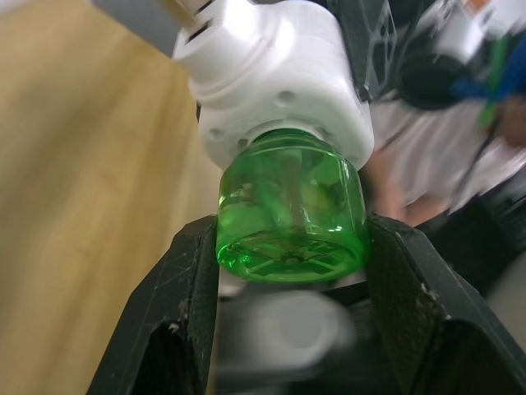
Wider than 25 millimeters? I mean the green liquid bottle.
(a) No
(b) Yes
b
depth of the green liquid bottle
(a) 75 millimeters
(b) 453 millimeters
(c) 137 millimeters
(d) 249 millimeters
a
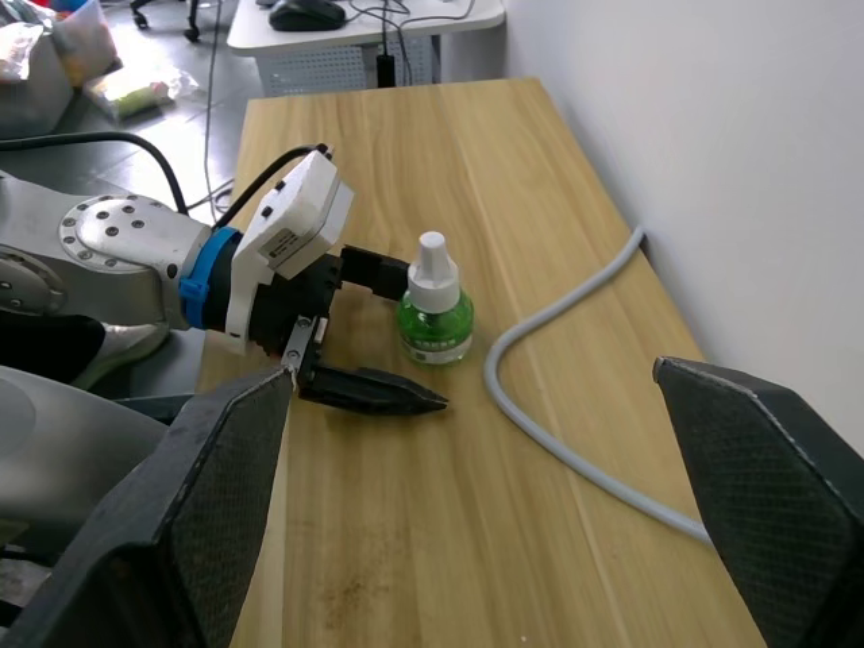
depth of the bottle
(a) 156 millimeters
(b) 289 millimeters
b
